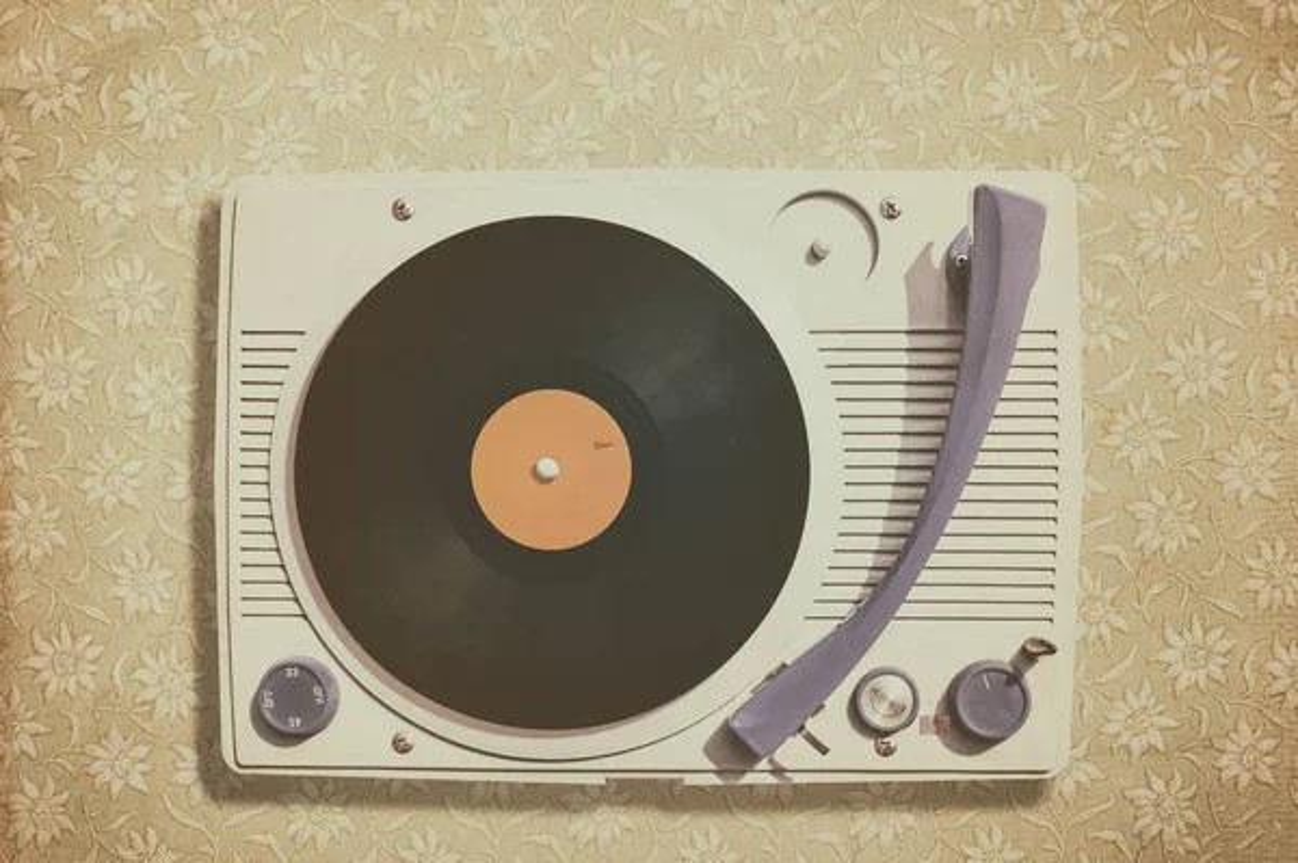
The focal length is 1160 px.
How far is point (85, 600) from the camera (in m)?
0.783
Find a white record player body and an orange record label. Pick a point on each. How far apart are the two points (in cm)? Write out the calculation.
White record player body: at (859, 463), depth: about 69.1 cm
Orange record label: at (550, 470), depth: about 67.5 cm
Gap across the image: about 18.2 cm
Depth gap = 69.1 - 67.5 = 1.6 cm
Total distance = sqrt(gap across the image^2 + depth gap^2) = sqrt(18.2^2 + 1.6^2) = 18.3 cm
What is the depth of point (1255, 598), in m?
0.772
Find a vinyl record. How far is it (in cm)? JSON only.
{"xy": [487, 485], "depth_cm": 68.1}
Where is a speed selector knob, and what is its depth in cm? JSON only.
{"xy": [297, 697], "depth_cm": 70.5}
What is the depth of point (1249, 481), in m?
0.771
